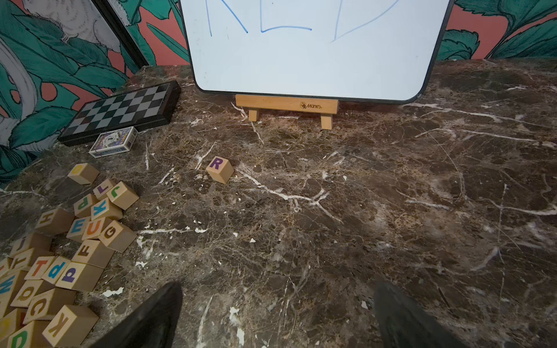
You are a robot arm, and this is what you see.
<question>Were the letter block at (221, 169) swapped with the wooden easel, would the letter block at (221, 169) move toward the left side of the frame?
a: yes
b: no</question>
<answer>b</answer>
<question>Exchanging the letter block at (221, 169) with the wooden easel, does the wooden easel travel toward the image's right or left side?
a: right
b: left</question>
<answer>b</answer>
